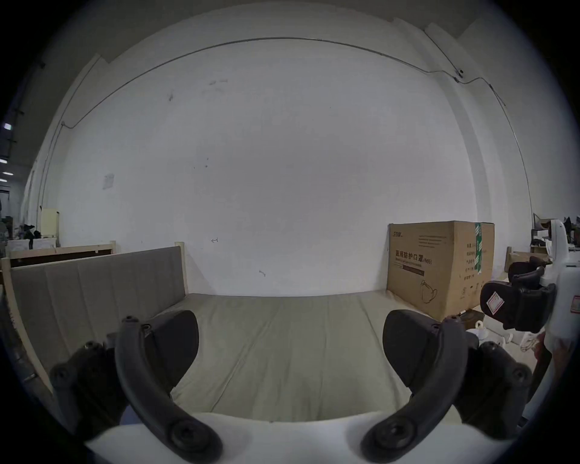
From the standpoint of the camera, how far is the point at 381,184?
3.768ft

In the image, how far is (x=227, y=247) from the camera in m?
1.13

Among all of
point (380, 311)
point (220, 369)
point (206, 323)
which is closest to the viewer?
point (220, 369)

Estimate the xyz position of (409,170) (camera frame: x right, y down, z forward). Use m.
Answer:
(0.985, -0.514, 1.143)

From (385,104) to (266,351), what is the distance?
1.98 meters

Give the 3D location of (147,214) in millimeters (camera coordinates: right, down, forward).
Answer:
(-1198, -158, 1110)

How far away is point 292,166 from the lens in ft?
3.73

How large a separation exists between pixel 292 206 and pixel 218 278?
73.1cm

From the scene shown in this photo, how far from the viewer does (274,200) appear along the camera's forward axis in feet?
3.73

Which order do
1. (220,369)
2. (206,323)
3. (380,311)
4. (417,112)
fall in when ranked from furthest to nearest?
(417,112) → (380,311) → (206,323) → (220,369)

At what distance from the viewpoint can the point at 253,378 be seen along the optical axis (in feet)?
1.27

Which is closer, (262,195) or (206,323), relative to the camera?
(206,323)

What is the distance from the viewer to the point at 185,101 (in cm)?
110.0

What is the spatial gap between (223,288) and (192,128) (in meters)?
1.31

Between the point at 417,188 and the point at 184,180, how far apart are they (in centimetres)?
187.0

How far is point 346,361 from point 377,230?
949 mm

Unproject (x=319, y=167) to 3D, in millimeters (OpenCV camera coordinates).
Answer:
(204, -459, 1140)

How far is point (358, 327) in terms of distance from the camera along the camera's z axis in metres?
0.67

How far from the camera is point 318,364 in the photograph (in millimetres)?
460

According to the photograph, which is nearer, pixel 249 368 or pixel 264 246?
pixel 249 368

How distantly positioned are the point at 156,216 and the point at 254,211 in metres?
0.83

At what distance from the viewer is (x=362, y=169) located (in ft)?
3.76

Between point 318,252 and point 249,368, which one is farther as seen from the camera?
point 318,252
